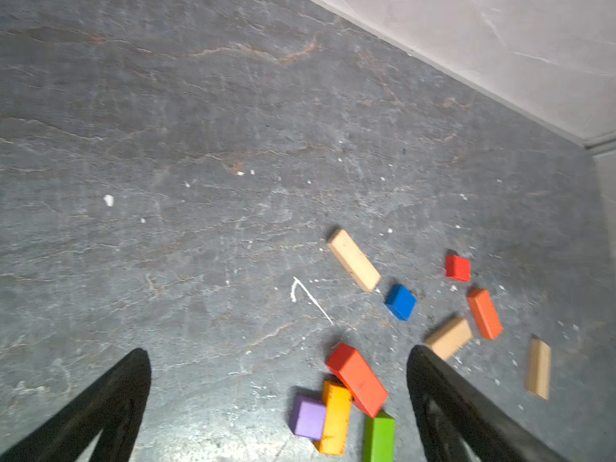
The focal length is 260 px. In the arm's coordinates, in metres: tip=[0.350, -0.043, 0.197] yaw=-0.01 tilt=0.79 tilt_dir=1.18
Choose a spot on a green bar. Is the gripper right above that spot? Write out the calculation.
Green bar: at (381, 425)
Spot straight below the gripper: (211, 315)
Offset right in the image ≈ 0.188 m
Offset up in the image ≈ -0.114 m
Image right, in the arm's axes = (cos(yaw), sin(yaw)) = (cos(-0.01), sin(-0.01)) = (1.000, -0.010)
Image up, in the arm's axes = (-sin(yaw), cos(yaw)) = (0.010, 1.000)
Move = offset right × image right + offset up × image up = 0.188 × (1.000, -0.010) + (-0.114) × (0.010, 1.000) = (0.187, -0.116) m
Goal = tip + move = (0.350, -0.043) + (0.187, -0.116) = (0.537, -0.159) m
Length of the move = √(0.187² + (-0.116)²) = 0.220 m
Lined up (within 0.02 m)? 0.220 ≥ 0.02, so no
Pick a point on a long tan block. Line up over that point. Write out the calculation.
Long tan block: at (341, 244)
Spot straight below the gripper: (211, 315)
Offset right in the image ≈ 0.144 m
Offset up in the image ≈ 0.070 m
Image right, in the arm's axes = (cos(yaw), sin(yaw)) = (cos(-0.01), sin(-0.01)) = (1.000, -0.010)
Image up, in the arm's axes = (-sin(yaw), cos(yaw)) = (0.010, 1.000)
Move = offset right × image right + offset up × image up = 0.144 × (1.000, -0.010) + 0.070 × (0.010, 1.000) = (0.145, 0.069) m
Goal = tip + move = (0.350, -0.043) + (0.145, 0.069) = (0.495, 0.026) m
Length of the move = √(0.145² + 0.069²) = 0.161 m
Lined up before moving (within 0.02 m)? 0.161 ≥ 0.02, so no
